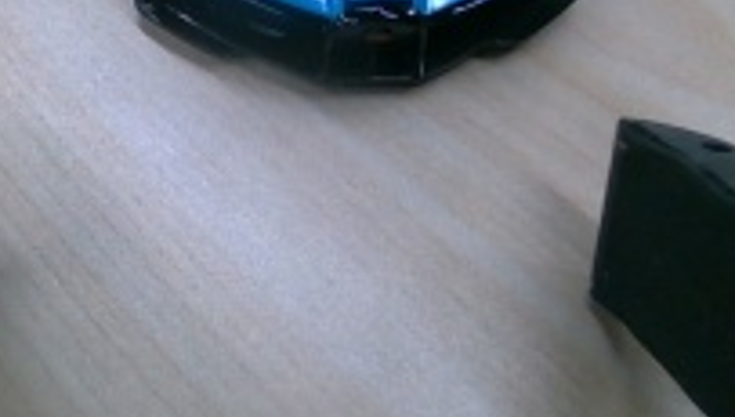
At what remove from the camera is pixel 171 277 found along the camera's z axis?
0.101 metres

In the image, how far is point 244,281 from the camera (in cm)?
10.3

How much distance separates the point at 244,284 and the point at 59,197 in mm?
28

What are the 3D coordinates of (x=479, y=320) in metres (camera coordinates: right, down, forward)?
(0.014, 0.014, 0.106)

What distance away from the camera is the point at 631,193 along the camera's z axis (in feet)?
0.291

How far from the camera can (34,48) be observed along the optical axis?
11.1 centimetres

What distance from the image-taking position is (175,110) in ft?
0.362

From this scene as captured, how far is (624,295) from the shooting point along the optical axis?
0.336 ft

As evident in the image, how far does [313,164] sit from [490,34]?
3.2 centimetres

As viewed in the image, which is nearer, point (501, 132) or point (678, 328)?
point (678, 328)

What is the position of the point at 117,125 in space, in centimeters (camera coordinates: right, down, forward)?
(-3.5, -1.2, 10.8)

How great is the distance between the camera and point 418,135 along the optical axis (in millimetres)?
115

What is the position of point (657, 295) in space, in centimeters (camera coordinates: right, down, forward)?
(2.9, 0.8, 8.7)

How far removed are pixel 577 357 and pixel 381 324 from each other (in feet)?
0.079

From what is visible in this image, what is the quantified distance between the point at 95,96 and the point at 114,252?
0.080ft

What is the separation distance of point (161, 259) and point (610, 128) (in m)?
0.066

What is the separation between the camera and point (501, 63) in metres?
0.122

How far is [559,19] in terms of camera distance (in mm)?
126

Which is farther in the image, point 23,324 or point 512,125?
point 512,125

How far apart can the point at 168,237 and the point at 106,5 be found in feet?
0.131

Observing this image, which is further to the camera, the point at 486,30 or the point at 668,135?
the point at 486,30
